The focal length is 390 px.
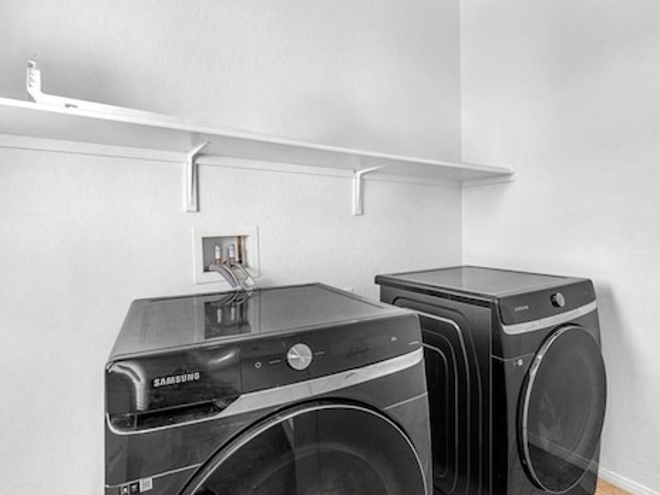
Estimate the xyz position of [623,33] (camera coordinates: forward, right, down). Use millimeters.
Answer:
(1418, 1185, -863)

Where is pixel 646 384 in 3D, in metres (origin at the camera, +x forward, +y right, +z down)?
(1.42, 1.24, 0.54)

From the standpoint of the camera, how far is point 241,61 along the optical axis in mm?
1547

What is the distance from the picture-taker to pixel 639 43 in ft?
4.50

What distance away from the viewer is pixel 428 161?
1.55 metres

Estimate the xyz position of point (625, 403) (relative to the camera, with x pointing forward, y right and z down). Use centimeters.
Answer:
(149, 121, 64)

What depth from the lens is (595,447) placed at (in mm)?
1422

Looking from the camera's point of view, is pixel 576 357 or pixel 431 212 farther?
pixel 431 212

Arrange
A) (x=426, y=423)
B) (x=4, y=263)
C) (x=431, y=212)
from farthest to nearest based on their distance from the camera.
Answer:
(x=431, y=212), (x=4, y=263), (x=426, y=423)

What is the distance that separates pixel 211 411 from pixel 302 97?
1309mm

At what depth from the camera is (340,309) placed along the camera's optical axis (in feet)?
3.56

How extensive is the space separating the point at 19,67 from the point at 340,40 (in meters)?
1.16

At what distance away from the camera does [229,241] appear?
1550 millimetres

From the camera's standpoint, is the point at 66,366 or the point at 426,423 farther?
the point at 66,366

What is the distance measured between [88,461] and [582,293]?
67.9 inches

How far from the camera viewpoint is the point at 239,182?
1.55 metres

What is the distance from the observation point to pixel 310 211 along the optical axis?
67.0 inches

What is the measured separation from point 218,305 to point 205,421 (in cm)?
53

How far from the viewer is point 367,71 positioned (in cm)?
185

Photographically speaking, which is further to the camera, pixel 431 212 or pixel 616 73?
pixel 431 212

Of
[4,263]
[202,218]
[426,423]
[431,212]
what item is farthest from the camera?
[431,212]

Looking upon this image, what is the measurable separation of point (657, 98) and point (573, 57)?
0.41 m

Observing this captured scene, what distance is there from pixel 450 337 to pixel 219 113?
1.17 m
